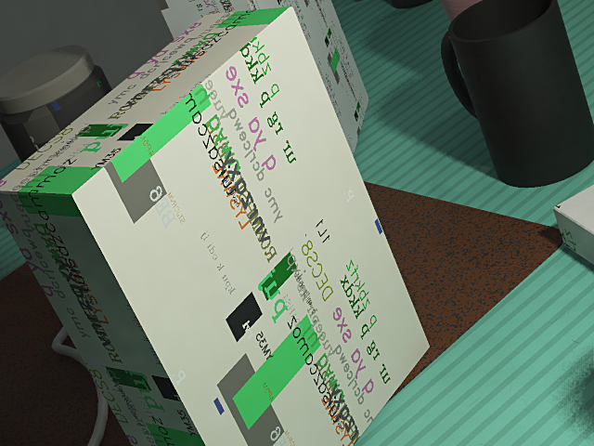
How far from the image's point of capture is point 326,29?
0.925 meters

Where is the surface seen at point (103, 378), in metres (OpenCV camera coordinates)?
(-0.089, 0.072, 0.584)

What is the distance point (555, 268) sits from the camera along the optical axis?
0.713 metres

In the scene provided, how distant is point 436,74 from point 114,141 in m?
0.498

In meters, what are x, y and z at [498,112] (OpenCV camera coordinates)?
(0.123, -0.067, 0.773)

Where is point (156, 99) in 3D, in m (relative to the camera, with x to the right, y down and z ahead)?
(-0.062, -0.054, 0.557)

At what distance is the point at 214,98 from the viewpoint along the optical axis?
1.836 feet

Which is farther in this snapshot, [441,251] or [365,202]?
[441,251]

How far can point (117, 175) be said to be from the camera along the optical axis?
52.0cm

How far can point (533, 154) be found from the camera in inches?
30.74

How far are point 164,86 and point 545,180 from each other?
1.018 feet

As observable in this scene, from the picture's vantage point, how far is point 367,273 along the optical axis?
25.47 inches

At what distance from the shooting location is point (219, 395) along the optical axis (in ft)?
1.872

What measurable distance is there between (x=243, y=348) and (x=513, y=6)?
1.093ft

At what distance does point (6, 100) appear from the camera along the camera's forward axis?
913 millimetres

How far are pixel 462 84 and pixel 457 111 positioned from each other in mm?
80

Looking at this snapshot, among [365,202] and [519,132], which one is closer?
[365,202]

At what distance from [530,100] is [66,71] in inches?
13.50

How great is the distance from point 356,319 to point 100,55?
3.497 metres

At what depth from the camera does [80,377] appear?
802 mm

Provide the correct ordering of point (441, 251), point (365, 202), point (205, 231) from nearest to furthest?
1. point (205, 231)
2. point (365, 202)
3. point (441, 251)

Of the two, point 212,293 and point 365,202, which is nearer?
point 212,293

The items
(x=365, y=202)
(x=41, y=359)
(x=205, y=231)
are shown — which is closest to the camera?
(x=205, y=231)
